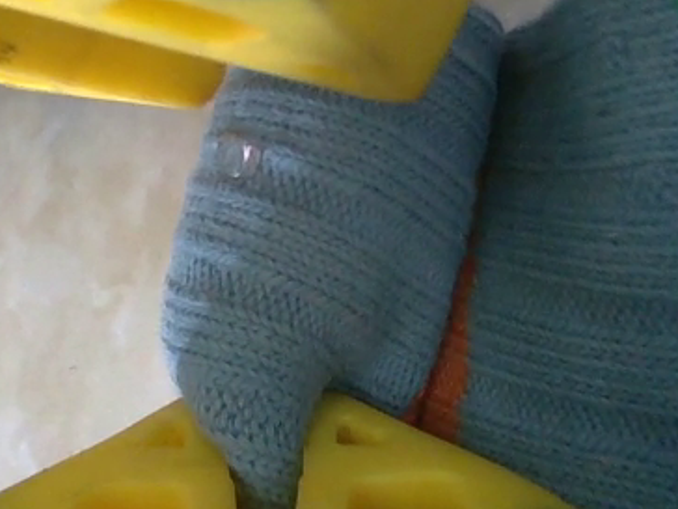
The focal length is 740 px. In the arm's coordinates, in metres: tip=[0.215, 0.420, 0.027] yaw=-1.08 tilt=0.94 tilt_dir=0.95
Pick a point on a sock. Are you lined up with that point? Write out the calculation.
Sock: pixel (338, 235)
Where the gripper would land, going straight down: (304, 442)
Error right in the image ≈ 0.018 m
Error up in the image ≈ 0.022 m
Image right, in the arm's axes = (cos(yaw), sin(yaw)) = (cos(-1.08), sin(-1.08)) = (0.471, -0.882)
Image up, in the arm's axes = (-sin(yaw), cos(yaw)) = (0.882, 0.471)
Move = error right × image right + error up × image up = 0.018 × (0.471, -0.882) + 0.022 × (0.882, 0.471) = (0.028, -0.006) m
Target = tip + move = (0.215, 0.420) + (0.028, -0.006) = (0.243, 0.414) m
Length of the move = √(0.028² + (-0.006)²) = 0.029 m
Lined up (within 0.02 m)? 0.029 ≥ 0.02, so no
